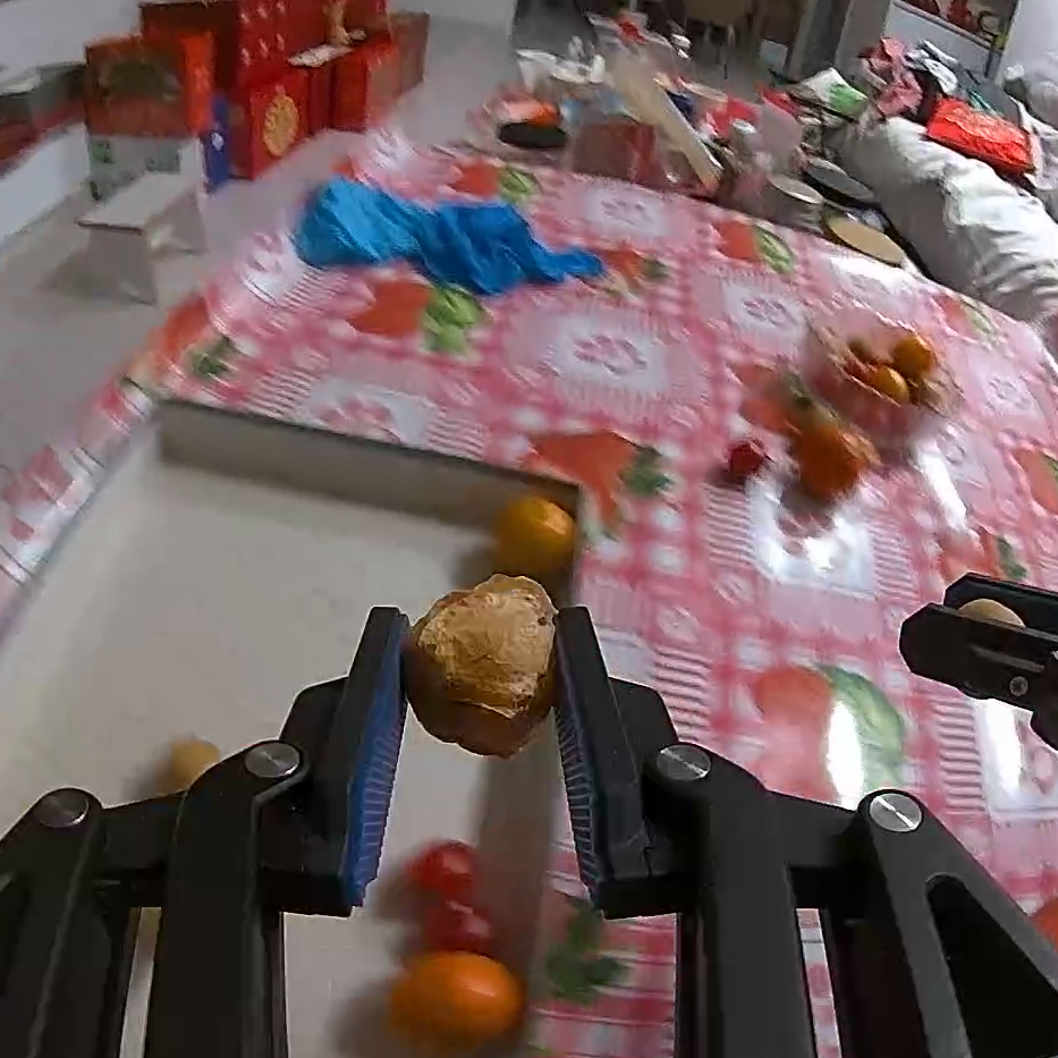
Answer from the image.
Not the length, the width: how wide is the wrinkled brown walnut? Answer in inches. Roughly 0.9 inches.
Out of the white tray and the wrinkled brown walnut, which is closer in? The wrinkled brown walnut.
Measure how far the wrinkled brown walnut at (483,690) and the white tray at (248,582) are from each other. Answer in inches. Roughly 8.1 inches.
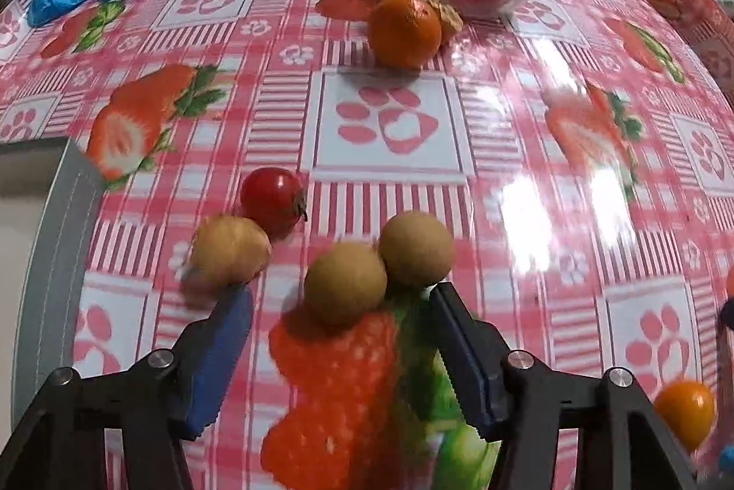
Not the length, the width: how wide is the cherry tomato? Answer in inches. Roughly 1.0 inches.
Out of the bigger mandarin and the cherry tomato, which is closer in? The cherry tomato.
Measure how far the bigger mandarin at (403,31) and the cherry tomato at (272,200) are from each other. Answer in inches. Roughly 4.1 inches.
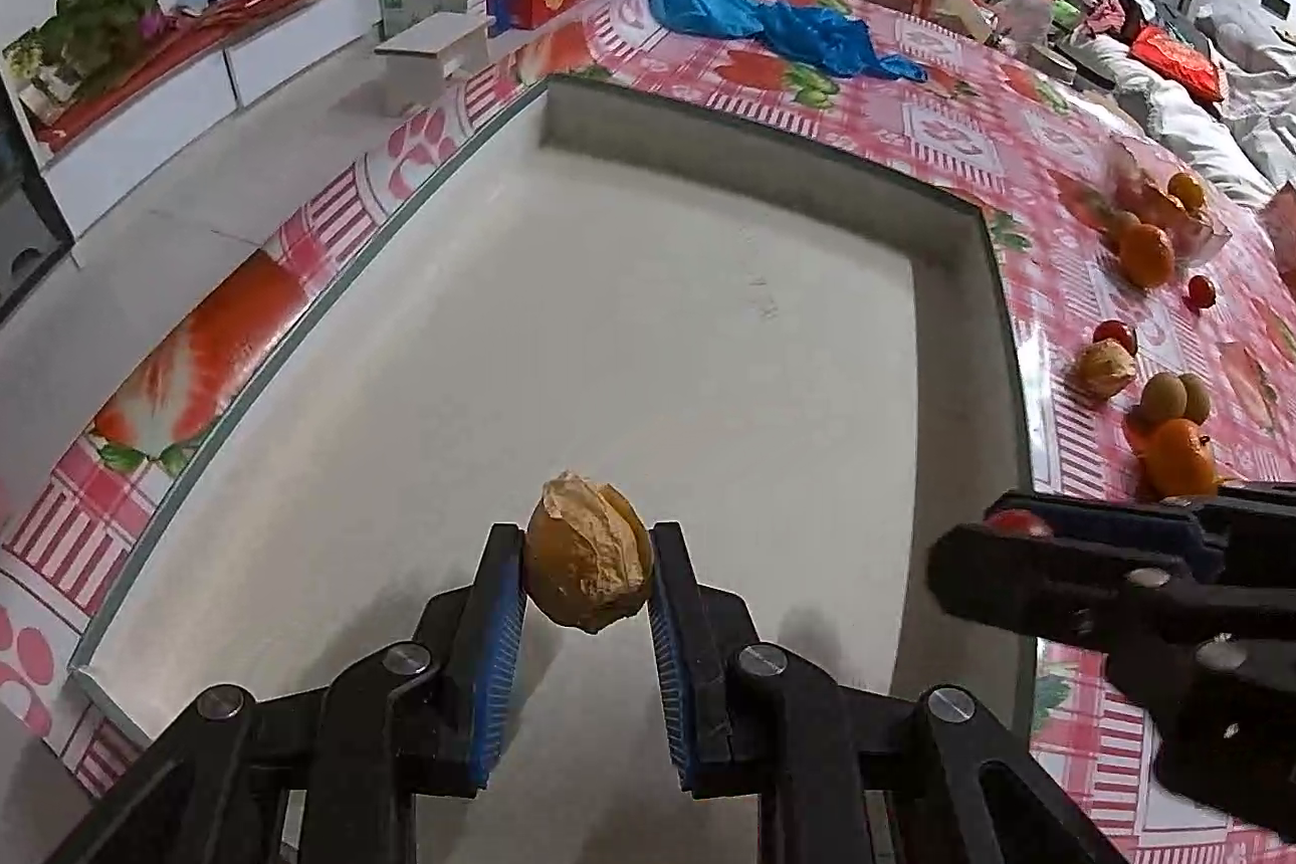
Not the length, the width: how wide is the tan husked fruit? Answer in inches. Roughly 0.9 inches.
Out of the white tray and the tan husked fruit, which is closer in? The tan husked fruit.
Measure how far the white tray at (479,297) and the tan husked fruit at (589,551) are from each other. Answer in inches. Roughly 5.2 inches.
